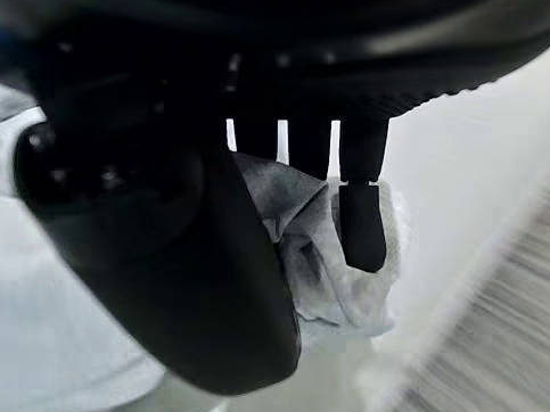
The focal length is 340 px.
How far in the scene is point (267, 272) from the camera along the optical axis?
0.272 feet

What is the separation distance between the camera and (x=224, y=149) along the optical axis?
0.221 ft

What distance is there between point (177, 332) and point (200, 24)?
0.220 ft

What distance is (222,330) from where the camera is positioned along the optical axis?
84mm

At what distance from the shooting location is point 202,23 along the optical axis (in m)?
0.051

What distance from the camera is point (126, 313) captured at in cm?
7.8

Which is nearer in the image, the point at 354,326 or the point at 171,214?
the point at 171,214

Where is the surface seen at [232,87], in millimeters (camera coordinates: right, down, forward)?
(-7, -21, 59)

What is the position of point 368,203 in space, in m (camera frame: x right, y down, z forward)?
(0.033, -0.001, 0.122)

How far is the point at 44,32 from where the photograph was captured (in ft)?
0.171

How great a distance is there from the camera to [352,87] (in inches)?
2.38

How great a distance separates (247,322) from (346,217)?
55 millimetres

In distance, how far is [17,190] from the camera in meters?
0.060

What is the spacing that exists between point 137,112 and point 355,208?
8.5cm

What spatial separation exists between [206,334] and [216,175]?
4.2 centimetres

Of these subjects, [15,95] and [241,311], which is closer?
[241,311]

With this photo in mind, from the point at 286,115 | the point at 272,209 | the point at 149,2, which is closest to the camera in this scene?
the point at 149,2

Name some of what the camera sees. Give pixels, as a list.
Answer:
- cloth (326, 257)
